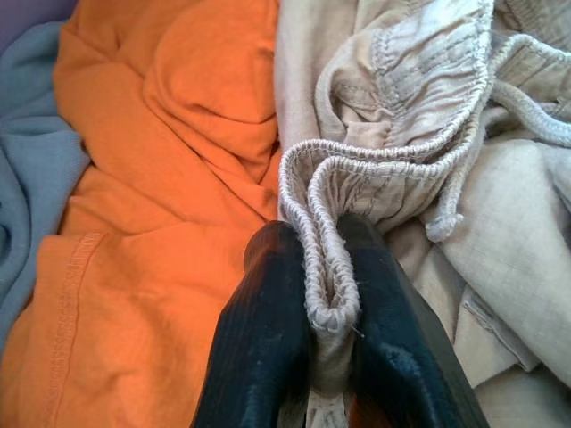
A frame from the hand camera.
Find the depth of point (x=284, y=252). A rough figure will do. Tell me briefly.
7 cm.
Find the depth of point (x=378, y=127). A rough figure will do. Tell me briefly.
10 cm.
Find the depth of point (x=187, y=284). A rough figure will do. Tell me briefly.
12 cm.
